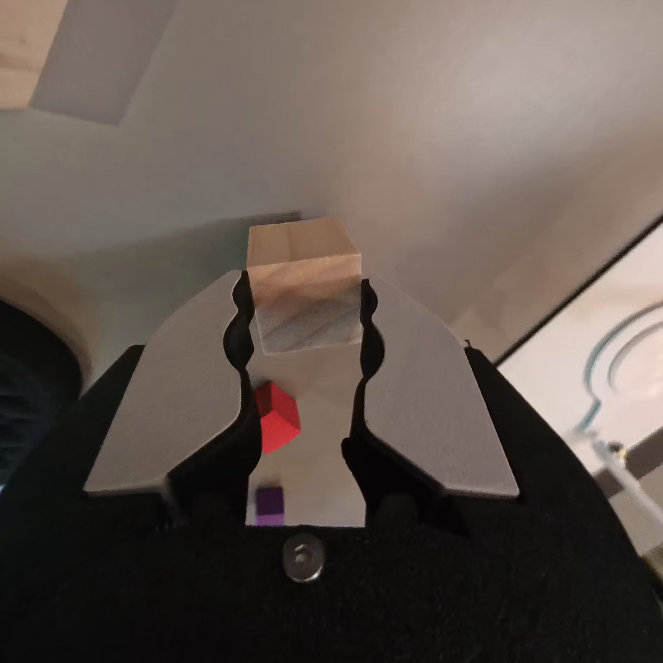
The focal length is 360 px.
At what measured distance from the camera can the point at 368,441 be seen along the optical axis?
0.072m

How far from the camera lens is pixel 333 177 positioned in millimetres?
161

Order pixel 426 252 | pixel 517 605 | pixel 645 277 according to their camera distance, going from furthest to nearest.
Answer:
1. pixel 645 277
2. pixel 426 252
3. pixel 517 605

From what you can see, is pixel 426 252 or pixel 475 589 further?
pixel 426 252

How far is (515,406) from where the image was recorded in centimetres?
8.1

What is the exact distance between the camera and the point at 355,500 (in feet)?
0.988

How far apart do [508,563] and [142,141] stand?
0.172 meters

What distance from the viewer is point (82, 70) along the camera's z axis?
12.1cm

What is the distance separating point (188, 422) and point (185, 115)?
12.7cm

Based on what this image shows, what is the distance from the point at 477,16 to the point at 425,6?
22mm

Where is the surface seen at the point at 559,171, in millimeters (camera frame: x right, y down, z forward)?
(110, -80, 181)

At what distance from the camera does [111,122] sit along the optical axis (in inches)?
5.20

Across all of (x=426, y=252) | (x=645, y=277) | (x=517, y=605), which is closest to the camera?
(x=517, y=605)

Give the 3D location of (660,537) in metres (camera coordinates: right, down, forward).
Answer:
(0.346, 0.215, 0.433)

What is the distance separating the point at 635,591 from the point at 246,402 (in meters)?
0.066

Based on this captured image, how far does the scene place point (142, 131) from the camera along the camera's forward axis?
0.136m

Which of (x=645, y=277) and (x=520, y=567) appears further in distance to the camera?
(x=645, y=277)

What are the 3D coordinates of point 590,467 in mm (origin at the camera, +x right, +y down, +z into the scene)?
(210, 109, 326)

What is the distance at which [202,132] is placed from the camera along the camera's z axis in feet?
0.461

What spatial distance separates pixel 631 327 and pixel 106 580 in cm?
28.6

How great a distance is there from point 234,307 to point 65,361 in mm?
133

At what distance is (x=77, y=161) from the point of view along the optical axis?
137 millimetres
